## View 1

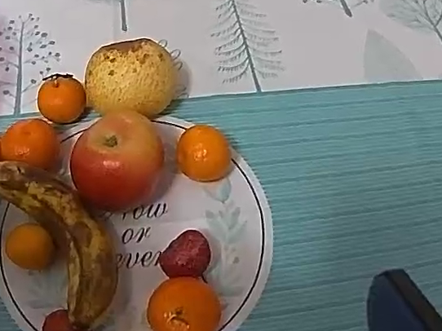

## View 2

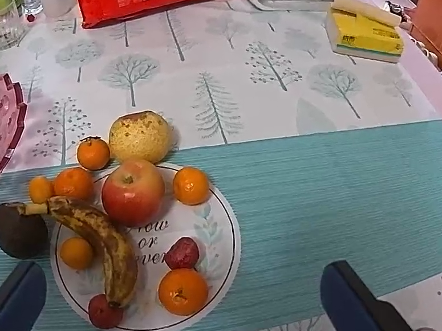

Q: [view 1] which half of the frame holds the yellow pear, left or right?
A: left
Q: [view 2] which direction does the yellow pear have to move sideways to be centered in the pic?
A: right
